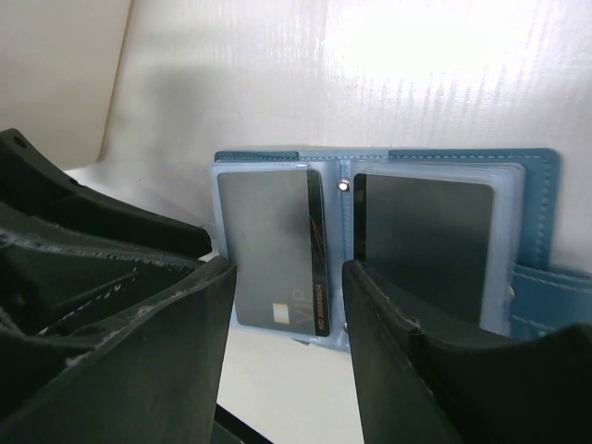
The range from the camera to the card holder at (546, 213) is 12.4 centimeters.
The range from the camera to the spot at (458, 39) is 12.7 centimeters.
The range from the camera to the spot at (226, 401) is 26.7 centimeters.
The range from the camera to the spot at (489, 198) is 11.8 centimeters.
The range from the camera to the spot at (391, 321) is 8.0 centimeters.
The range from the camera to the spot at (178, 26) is 20.2 centimeters.
